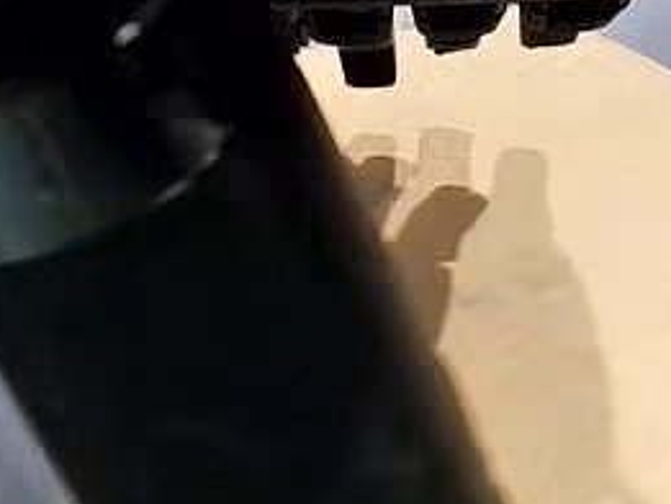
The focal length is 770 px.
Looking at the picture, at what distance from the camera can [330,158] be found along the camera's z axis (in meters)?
0.06

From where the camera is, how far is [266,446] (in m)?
0.06

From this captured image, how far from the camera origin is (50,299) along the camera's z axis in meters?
0.06

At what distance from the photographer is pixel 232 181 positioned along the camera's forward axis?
55 mm

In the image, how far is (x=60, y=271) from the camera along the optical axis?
55 millimetres

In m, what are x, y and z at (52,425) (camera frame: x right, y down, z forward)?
(-0.022, 0.013, 0.063)

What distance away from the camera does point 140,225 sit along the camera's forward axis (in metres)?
0.05

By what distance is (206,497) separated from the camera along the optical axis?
6.3 cm

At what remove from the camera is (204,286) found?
56mm

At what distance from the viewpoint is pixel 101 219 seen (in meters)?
0.05

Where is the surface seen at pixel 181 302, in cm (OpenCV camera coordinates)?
(-1.1, 0.3, 5.7)

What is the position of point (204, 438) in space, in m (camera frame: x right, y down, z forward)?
(-0.010, 0.014, 0.061)
